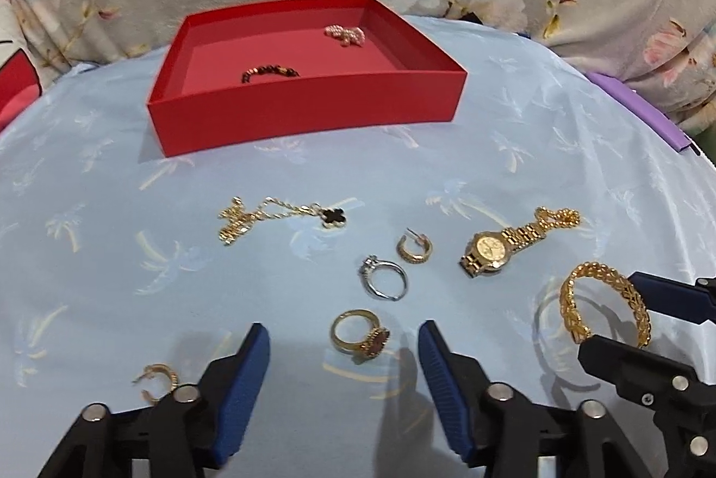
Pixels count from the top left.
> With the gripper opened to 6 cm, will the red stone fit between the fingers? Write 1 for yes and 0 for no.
1
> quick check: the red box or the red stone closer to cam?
red stone
